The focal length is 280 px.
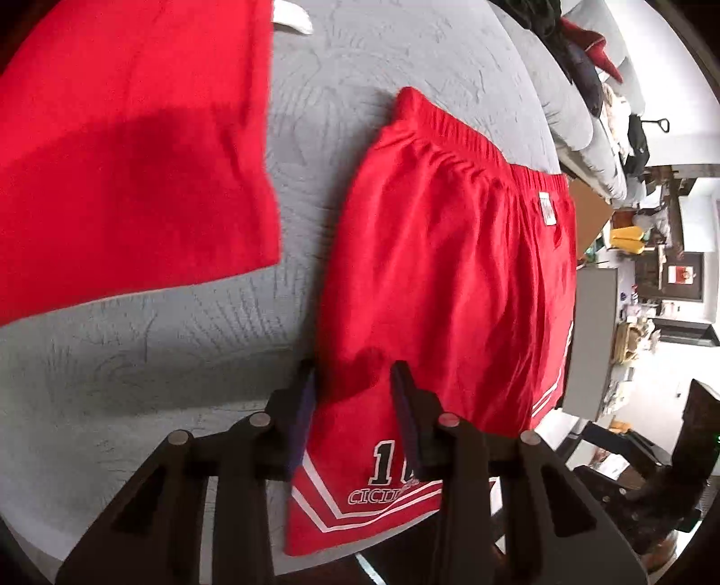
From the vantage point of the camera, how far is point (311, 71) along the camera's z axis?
98mm

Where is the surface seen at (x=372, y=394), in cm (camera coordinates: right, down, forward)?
(0.8, 4.4, 11.7)

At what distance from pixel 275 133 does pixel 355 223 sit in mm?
50

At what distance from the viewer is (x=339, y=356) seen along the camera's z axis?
0.364 feet

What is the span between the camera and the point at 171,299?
3.28 inches

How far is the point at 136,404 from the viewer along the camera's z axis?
0.078 meters

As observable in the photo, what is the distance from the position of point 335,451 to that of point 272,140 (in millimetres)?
140

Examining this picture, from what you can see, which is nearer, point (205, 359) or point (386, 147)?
point (205, 359)

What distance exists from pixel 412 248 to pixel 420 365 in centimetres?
5.8

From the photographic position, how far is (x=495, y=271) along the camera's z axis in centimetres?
15.2

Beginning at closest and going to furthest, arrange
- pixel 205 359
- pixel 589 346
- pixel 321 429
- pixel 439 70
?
pixel 205 359
pixel 321 429
pixel 439 70
pixel 589 346

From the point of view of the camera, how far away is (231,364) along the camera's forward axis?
0.097m

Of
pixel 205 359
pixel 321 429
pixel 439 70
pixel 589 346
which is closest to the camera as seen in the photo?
pixel 205 359

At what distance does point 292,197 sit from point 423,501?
200mm

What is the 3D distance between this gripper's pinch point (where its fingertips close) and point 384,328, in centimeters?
2.6

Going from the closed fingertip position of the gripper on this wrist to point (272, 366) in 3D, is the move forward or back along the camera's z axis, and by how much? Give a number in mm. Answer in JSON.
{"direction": "back", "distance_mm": 25}

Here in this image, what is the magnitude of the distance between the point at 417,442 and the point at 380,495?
3.68 inches

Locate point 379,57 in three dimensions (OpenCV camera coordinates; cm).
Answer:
(1.5, -13.7, 11.5)

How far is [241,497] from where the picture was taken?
46 mm

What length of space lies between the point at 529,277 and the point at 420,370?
10.8cm

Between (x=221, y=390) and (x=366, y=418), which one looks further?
(x=366, y=418)

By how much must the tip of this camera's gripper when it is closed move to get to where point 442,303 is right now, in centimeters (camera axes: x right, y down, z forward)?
(4.5, -3.1, 0.4)

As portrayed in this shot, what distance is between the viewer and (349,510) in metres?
0.126

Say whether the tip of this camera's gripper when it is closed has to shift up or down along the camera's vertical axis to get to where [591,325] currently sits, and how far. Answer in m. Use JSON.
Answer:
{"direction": "down", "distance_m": 0.090}

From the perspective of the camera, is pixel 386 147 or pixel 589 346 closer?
pixel 386 147

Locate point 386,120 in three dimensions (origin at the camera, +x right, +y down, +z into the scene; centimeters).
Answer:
(1.6, -8.9, 12.0)

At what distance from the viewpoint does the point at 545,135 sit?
243 millimetres
